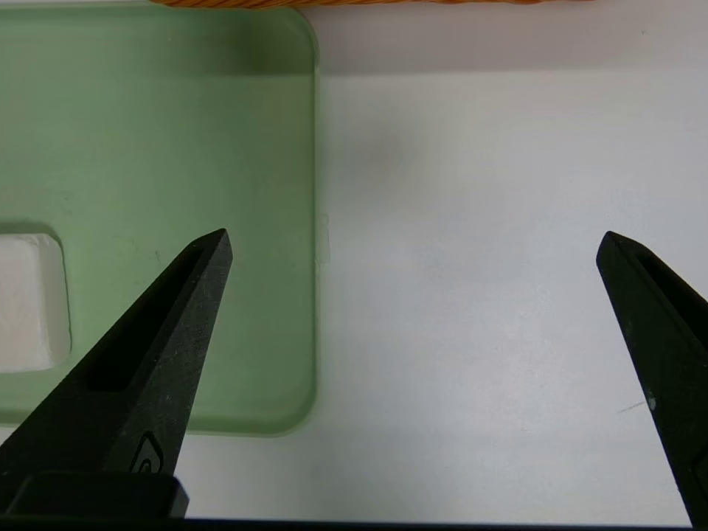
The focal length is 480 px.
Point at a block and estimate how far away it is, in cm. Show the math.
Position in the image: (7, 302)
Endpoints: (3, 234), (16, 373)
Size in pixels = √((16 - 3)² + (373 - 234)²) = 140 px
Real size ≈ 8.6 cm
Distance = focal length · real size / size in pixels = 480 · 8.6 / 140 = 29.5 cm
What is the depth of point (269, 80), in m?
0.299
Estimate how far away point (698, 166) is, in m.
0.288
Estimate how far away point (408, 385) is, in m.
0.309
